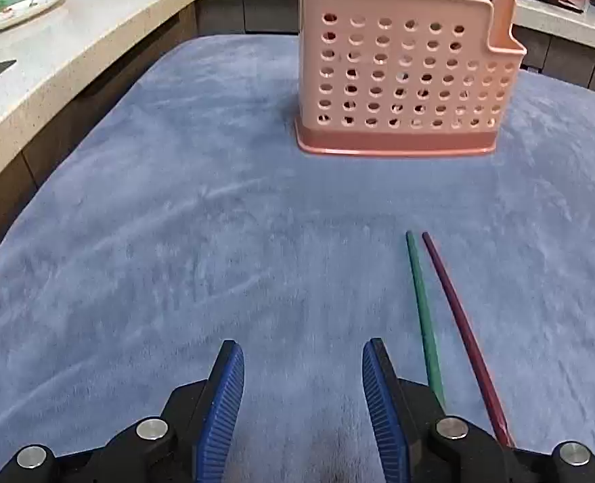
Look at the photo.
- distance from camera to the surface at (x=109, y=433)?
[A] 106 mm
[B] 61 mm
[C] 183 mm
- [C]
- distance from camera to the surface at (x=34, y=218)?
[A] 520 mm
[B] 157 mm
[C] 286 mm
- [C]
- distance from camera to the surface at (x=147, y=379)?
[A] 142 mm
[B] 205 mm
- [B]
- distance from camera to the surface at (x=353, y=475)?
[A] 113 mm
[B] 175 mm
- [B]
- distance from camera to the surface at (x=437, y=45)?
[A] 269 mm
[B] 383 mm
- [A]
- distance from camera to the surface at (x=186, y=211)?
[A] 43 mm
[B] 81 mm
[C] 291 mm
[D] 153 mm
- [C]
